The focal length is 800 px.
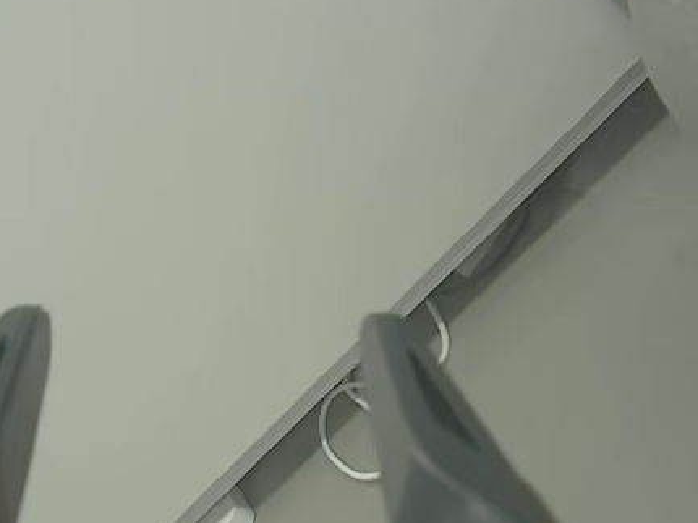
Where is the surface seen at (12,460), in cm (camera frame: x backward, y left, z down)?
(-8.3, 3.7, 2.2)

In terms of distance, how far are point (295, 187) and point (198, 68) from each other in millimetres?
142

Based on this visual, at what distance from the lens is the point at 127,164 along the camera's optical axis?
681 millimetres

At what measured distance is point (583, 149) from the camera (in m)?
0.877

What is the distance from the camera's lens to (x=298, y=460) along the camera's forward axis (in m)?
0.935

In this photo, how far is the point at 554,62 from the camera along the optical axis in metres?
0.744

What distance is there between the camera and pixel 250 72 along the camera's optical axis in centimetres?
67.1

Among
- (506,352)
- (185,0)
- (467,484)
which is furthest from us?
(506,352)

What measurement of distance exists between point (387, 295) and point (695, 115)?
450mm

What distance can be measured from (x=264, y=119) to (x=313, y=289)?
18.5cm

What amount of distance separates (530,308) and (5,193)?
507mm

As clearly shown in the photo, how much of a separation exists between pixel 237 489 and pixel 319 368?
0.821 feet

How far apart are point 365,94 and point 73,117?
25.3cm

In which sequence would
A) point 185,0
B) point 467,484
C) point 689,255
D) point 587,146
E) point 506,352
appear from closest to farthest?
point 467,484 < point 185,0 < point 689,255 < point 506,352 < point 587,146

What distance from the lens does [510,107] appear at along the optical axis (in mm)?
752

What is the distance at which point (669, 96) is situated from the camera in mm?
420

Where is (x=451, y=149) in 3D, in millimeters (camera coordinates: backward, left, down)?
(-757, -90, -102)

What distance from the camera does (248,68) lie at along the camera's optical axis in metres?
0.669

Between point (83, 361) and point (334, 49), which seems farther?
point (83, 361)

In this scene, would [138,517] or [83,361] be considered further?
[138,517]

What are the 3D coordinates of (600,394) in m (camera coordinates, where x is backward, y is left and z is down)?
(-0.695, -0.205, 0.111)

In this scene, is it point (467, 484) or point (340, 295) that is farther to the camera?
point (340, 295)

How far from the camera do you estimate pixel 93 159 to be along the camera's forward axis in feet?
2.196
